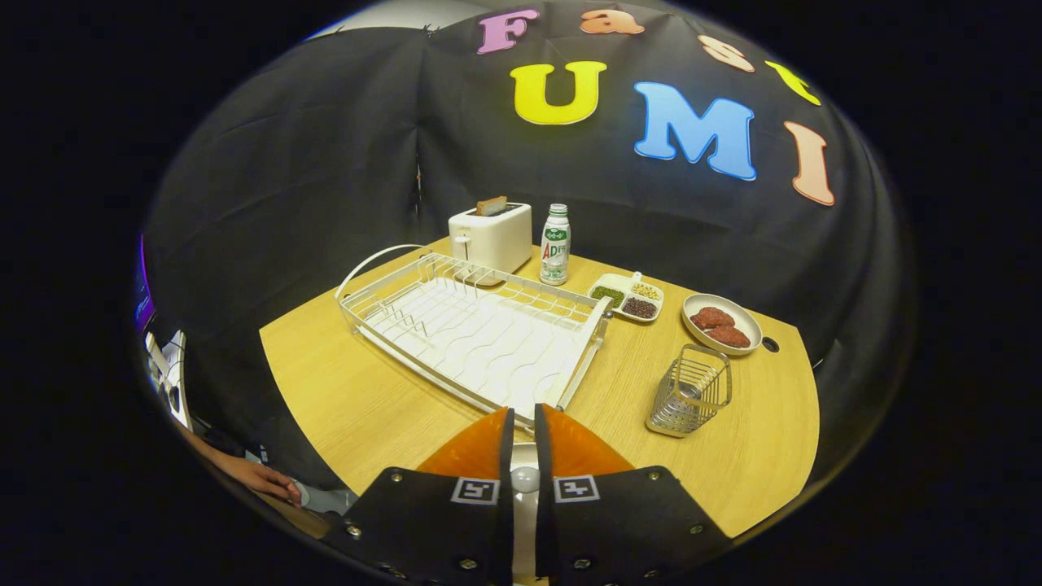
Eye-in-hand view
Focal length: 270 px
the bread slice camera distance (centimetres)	54.8
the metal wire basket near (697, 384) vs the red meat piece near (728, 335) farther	red meat piece
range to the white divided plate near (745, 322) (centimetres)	45.8
